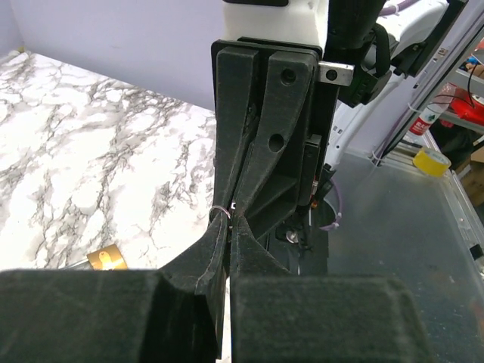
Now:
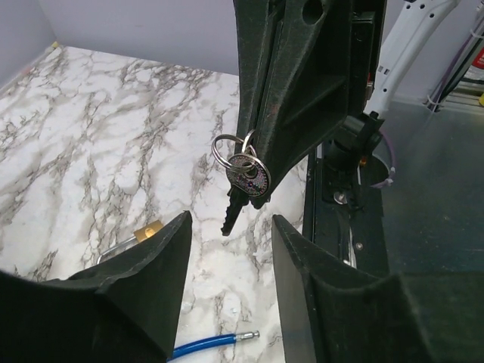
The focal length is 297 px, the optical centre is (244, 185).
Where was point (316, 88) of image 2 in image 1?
moved
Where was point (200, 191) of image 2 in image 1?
[159, 218]
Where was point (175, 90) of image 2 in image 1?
[145, 114]
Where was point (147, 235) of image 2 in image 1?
[100, 258]
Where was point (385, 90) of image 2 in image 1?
[338, 147]
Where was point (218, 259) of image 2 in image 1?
hidden
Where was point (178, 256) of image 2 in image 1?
on the gripper
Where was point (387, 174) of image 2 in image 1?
[334, 218]
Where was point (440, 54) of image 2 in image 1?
[384, 119]
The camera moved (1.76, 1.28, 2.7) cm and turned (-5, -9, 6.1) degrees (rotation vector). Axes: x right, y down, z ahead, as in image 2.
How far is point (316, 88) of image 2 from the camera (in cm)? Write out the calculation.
Same point in image 1: it moved, so can't triangulate
Estimated depth ≈ 14.5 cm
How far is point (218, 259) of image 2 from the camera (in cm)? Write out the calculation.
Same point in image 1: hidden, so can't triangulate
Estimated depth ≈ 47.0 cm
